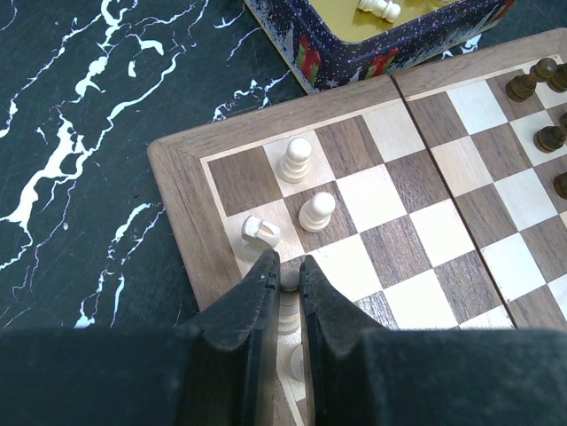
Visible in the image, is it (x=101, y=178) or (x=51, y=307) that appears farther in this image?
(x=101, y=178)

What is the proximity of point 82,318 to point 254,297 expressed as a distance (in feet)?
0.456

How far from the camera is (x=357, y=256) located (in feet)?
0.631

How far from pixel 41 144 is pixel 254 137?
0.394 feet

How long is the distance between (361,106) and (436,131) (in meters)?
0.046

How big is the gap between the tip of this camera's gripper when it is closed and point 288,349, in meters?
0.052

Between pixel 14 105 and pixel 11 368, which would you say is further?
pixel 14 105

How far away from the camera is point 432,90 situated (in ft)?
0.737

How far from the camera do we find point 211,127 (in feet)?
0.664

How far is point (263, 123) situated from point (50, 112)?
0.124 m

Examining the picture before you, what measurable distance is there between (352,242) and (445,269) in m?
0.051

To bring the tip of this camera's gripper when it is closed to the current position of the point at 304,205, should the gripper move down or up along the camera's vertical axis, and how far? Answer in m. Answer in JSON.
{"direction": "up", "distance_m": 0.023}

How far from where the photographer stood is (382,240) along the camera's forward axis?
0.196 metres

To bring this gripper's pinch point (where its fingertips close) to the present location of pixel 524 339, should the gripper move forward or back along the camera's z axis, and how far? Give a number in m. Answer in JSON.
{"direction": "back", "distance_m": 0.117}

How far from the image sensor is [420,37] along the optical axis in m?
0.217

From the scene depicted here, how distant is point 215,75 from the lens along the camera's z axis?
0.786 ft

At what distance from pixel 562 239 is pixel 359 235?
11.9cm

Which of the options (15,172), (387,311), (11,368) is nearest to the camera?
(11,368)

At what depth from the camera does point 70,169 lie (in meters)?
0.214

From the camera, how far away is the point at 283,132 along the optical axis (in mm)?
206

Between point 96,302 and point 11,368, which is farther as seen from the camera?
point 96,302

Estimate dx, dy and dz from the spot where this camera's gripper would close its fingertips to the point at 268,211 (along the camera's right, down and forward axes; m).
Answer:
(-0.009, -0.020, 0.044)

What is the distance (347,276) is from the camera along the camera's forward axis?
7.45 inches

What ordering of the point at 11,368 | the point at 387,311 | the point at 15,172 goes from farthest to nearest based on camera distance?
the point at 15,172, the point at 387,311, the point at 11,368

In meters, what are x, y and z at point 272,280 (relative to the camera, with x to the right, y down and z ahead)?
(-0.003, 0.020, 0.112)

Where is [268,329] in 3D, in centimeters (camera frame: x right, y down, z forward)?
(-0.3, 2.5, 8.1)

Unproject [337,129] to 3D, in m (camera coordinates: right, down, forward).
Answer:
(0.030, -0.046, 0.210)
